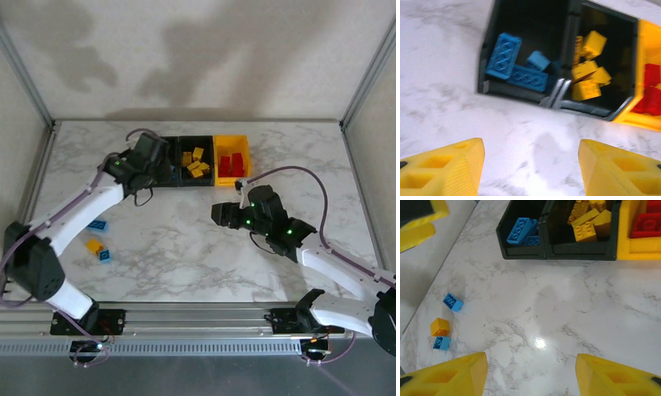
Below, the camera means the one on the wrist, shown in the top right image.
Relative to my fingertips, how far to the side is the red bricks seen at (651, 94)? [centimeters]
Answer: For the red bricks seen at (651, 94): 22.3 centimeters to the right.
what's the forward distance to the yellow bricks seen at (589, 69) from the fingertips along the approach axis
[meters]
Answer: Estimated 0.207 meters.
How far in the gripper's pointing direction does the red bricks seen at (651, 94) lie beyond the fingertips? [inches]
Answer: Estimated 7.7 inches.
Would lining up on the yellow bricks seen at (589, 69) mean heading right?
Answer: yes
